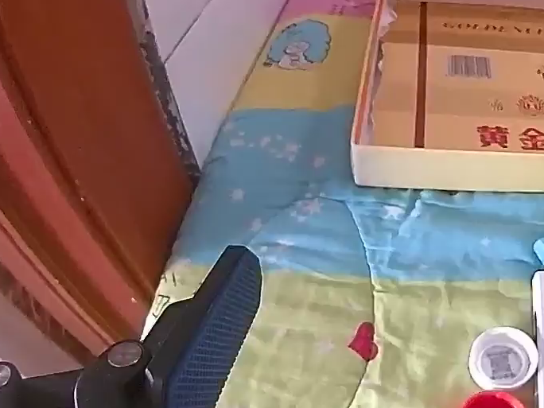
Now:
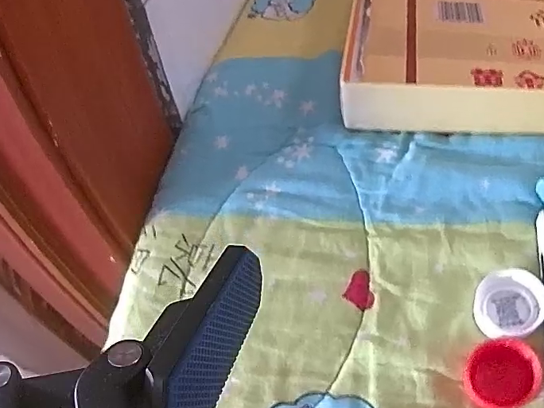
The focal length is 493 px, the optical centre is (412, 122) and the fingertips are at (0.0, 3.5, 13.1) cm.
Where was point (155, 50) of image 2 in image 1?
[174, 105]
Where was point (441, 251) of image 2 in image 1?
[441, 307]
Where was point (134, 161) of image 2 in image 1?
[153, 210]
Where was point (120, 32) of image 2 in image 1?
[139, 86]
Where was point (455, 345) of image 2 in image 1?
[450, 395]
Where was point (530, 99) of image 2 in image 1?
[532, 159]
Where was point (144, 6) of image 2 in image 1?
[164, 64]
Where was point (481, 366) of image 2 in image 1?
out of view
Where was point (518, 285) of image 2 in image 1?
[512, 341]
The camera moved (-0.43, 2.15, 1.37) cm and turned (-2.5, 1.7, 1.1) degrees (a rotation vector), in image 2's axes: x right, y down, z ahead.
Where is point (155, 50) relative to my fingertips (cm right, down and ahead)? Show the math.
Match in image 1: (174, 105)
Lens distortion: too large to triangulate
Depth ≈ 24.6 cm
Right of the camera ≈ -14.3 cm
Down from the camera ≈ -4.0 cm
Offset = (right, down, depth) − fingertips = (-14.3, -4.0, 24.6) − (0.0, 3.5, 13.1) = (-14.3, -7.5, 11.5) cm
Between the fingers? no
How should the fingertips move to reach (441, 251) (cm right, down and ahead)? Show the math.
Match in image 1: (441, 307)
Lens distortion: too large to triangulate
Depth ≈ 22.1 cm
Right of the camera ≈ 1.4 cm
Down from the camera ≈ 5.9 cm
Offset = (right, down, depth) − fingertips = (1.4, 5.9, 22.1) − (0.0, 3.5, 13.1) = (1.4, 2.4, 9.0) cm
Between the fingers? no
